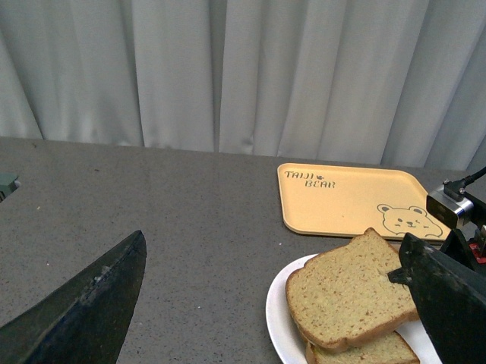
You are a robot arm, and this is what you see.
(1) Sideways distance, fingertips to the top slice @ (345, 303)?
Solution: 10.0 centimetres right
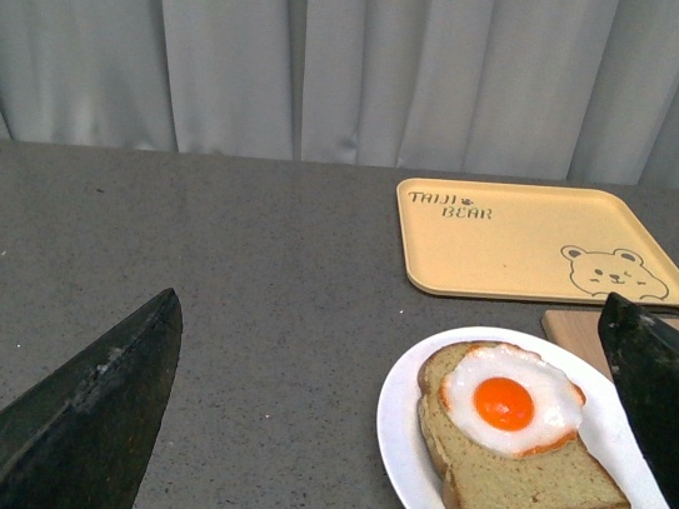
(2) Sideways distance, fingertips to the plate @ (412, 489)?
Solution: 3.6 centimetres right
